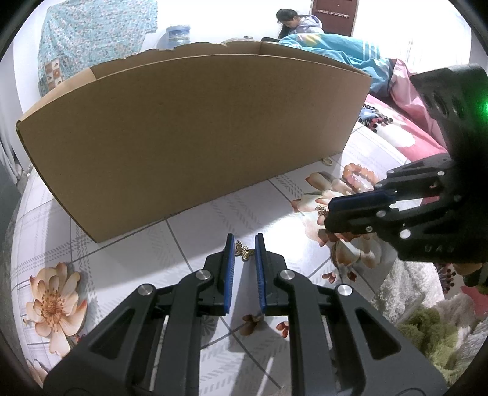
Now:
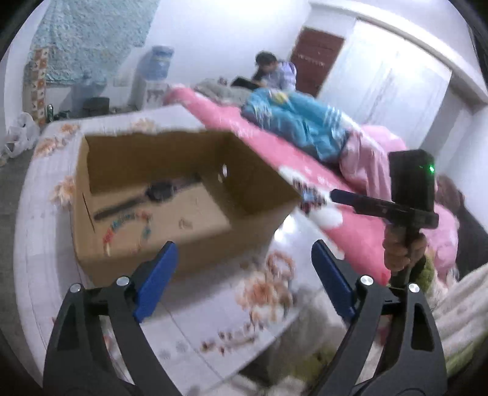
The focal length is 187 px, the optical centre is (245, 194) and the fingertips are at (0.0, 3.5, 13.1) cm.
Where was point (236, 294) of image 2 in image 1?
[307, 223]
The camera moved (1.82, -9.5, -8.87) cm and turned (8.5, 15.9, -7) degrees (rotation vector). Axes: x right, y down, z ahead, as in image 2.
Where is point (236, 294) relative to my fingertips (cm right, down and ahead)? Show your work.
In image 1: (307, 223)
Lens distortion: too large to triangulate
Estimated depth ~ 24.2 cm
Right of the camera ~ -1.3 cm
Down from the camera ~ 14.5 cm
From the fingertips = (right, down, depth) - fingertips = (-1.3, 14.5, 24.2) - (0.0, 3.5, 13.1) = (-1.3, 11.0, 11.1) cm
Is that point where the fingertips would close? no
